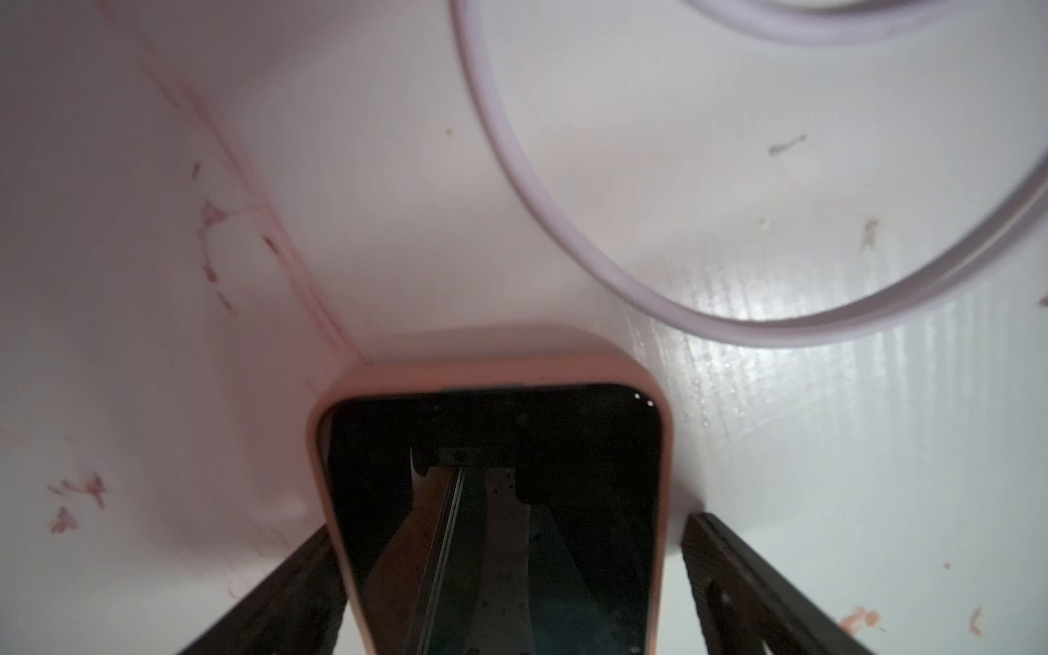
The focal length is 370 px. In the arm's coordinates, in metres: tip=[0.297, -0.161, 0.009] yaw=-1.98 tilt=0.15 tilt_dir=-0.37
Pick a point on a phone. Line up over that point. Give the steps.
Phone: pixel (493, 469)
Where the gripper would land: (520, 533)
Offset right in the image ~ -0.006 m
Offset up in the image ~ 0.027 m
Image right, in the arm's axes = (cos(yaw), sin(yaw)) = (cos(-1.98), sin(-1.98)) = (-0.398, -0.917)
Image up, in the arm's axes = (-sin(yaw), cos(yaw)) = (0.917, -0.398)
Move = offset right * image right + offset up * image up = -0.006 * (-0.398, -0.917) + 0.027 * (0.917, -0.398) = (0.027, -0.005) m
Target = tip + move = (0.297, -0.161) + (0.027, -0.005) = (0.324, -0.166) m
Length of the move = sqrt(0.027**2 + (-0.005)**2) = 0.027 m
Already lined up (within 0.02 m)? 0.027 >= 0.02, so no
